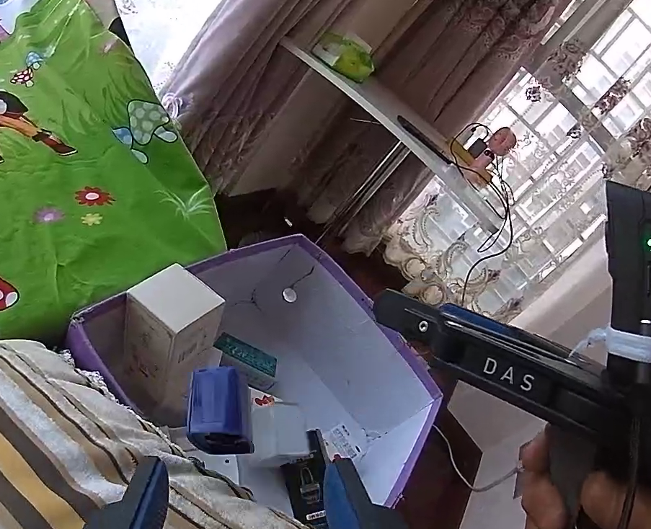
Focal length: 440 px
Q1. Please report the distance between the lens and the spot at pixel (312, 83). (Unit: metres) Leave out the unit.
A1. 1.342

Q2. Distance of the spot at pixel (189, 159) from the lens? (Unit: metres) Leave out the unit.
A2. 0.443

Q3. How far into the scene is the spot at pixel (135, 214), counting from the camera? (Unit: metres) Leave out the unit.
A3. 0.363

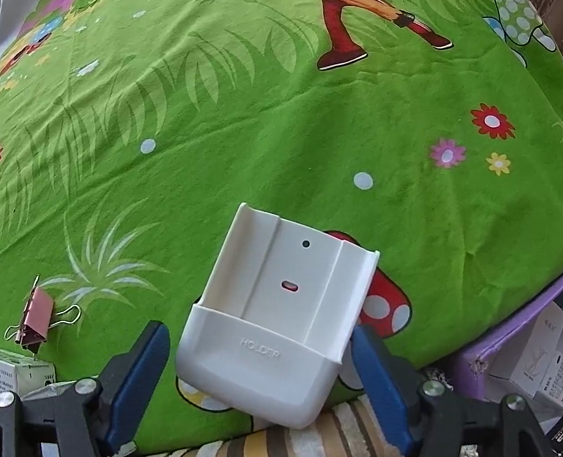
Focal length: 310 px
Q4. Please report the distance between the lens and the spot at pixel (91, 7). (Unit: metres) Leave out the unit.
A4. 0.234

Q5. Distance of the spot at pixel (471, 301) from the lens? (Unit: metres) Leave out the unit.
A5. 0.128

Q6. How far into the scene is the spot at pixel (27, 326), counting from the camera? (Unit: metres) Leave out the unit.
A6. 0.109

